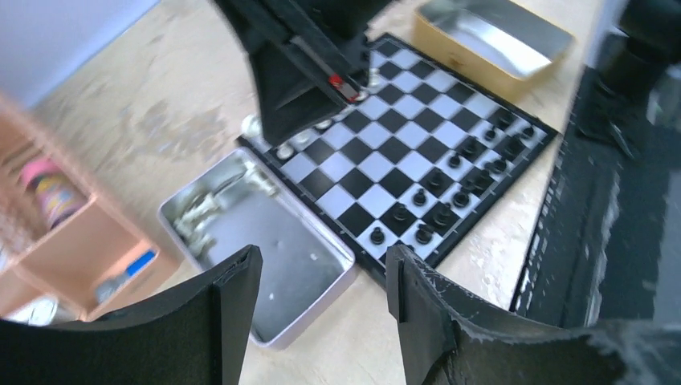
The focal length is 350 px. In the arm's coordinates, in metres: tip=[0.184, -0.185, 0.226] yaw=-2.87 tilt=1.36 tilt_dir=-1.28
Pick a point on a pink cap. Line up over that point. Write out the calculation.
Pink cap: pixel (41, 166)
Spot straight below the gripper: (356, 333)
Error right in the image ≈ -0.364 m
Error up in the image ≈ 0.180 m
Image right, in the arm's axes = (cos(yaw), sin(yaw)) = (cos(-2.87), sin(-2.87)) = (-0.963, -0.268)
Image up, in the arm's axes = (-sin(yaw), cos(yaw)) = (0.268, -0.963)
Move = error right · image right + error up · image up = -0.364 · (-0.963, -0.268) + 0.180 · (0.268, -0.963) = (0.399, -0.076) m
New position = tip + move = (0.184, -0.185) + (0.399, -0.076) = (0.583, -0.261) m
Length of the move = √(0.399² + (-0.076)²) = 0.406 m
Already lined up (within 0.02 m)? 0.406 ≥ 0.02, so no
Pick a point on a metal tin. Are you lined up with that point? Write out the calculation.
Metal tin: pixel (234, 208)
Spot straight below the gripper: (356, 333)
Error right in the image ≈ -0.140 m
Error up in the image ≈ 0.139 m
Image right, in the arm's axes = (cos(yaw), sin(yaw)) = (cos(-2.87), sin(-2.87)) = (-0.963, -0.268)
Image up, in the arm's axes = (-sin(yaw), cos(yaw)) = (0.268, -0.963)
Move = error right · image right + error up · image up = -0.140 · (-0.963, -0.268) + 0.139 · (0.268, -0.963) = (0.172, -0.096) m
New position = tip + move = (0.184, -0.185) + (0.172, -0.096) = (0.356, -0.281) m
Length of the move = √(0.172² + (-0.096)²) = 0.197 m
Lined up (within 0.02 m)? 0.197 ≥ 0.02, so no
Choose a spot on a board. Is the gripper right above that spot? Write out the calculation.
Board: pixel (409, 144)
Spot straight below the gripper: (356, 333)
Error right in the image ≈ 0.070 m
Error up in the image ≈ 0.209 m
Image right, in the arm's axes = (cos(yaw), sin(yaw)) = (cos(-2.87), sin(-2.87)) = (-0.963, -0.268)
Image up, in the arm's axes = (-sin(yaw), cos(yaw)) = (0.268, -0.963)
Move = error right · image right + error up · image up = 0.070 · (-0.963, -0.268) + 0.209 · (0.268, -0.963) = (-0.011, -0.220) m
New position = tip + move = (0.184, -0.185) + (-0.011, -0.220) = (0.173, -0.405) m
Length of the move = √((-0.011)² + (-0.220)²) = 0.220 m
Lined up (within 0.02 m)? 0.220 ≥ 0.02, so no
